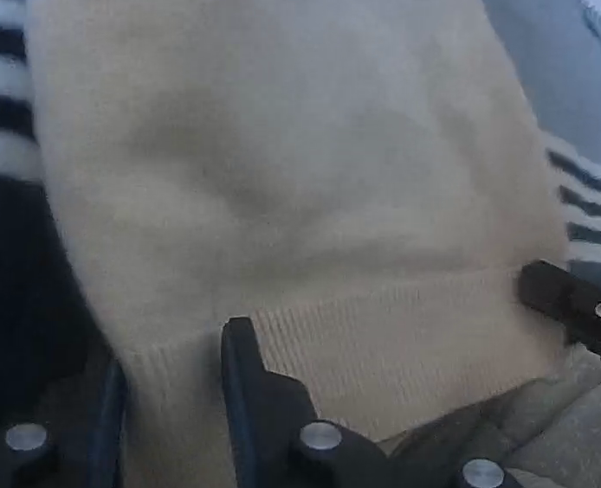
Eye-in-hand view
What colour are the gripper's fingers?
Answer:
Black
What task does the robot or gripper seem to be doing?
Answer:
Handling clothes
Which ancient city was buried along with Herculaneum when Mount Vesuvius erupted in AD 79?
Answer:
Pompeii was buried along with Herculaneum in that eruption.
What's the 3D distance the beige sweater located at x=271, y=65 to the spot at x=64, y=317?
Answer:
about 0.104 metres
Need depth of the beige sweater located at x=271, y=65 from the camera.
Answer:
about 0.170 metres
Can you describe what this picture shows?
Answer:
A close-up shows a beige knitted garment with a ribbed edge between dark gripper parts, with striped and plain fabrics around it.
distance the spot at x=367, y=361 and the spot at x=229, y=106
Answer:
about 0.090 metres
